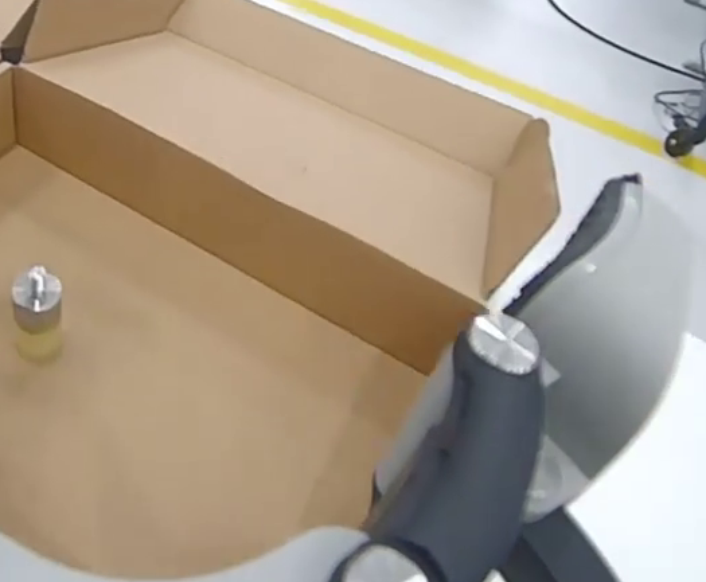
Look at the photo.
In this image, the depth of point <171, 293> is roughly fifteen inches.
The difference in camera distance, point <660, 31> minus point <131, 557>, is seventy-eight inches.
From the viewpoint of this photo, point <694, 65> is eighty-four inches away.
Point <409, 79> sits twenty-one inches from the camera.
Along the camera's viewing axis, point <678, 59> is eighty-four inches out.
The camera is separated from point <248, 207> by fifteen inches.
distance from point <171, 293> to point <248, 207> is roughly three inches
